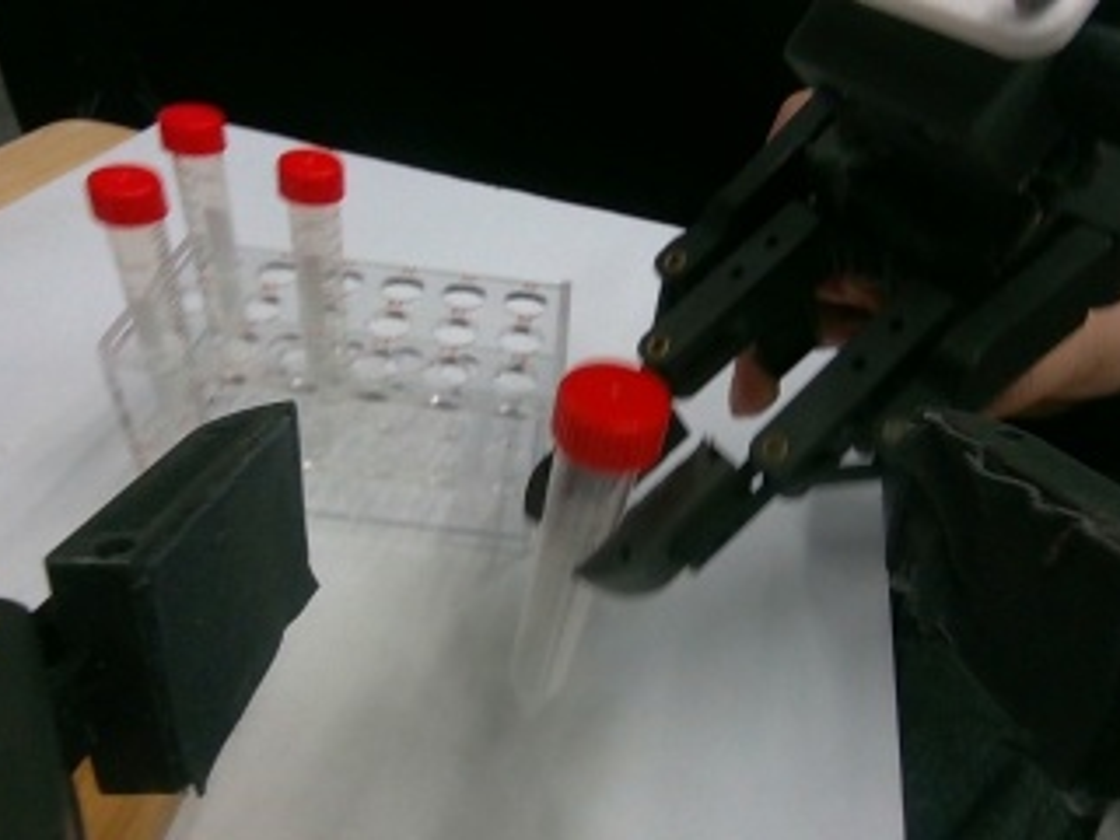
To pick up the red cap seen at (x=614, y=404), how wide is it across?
0.021 m
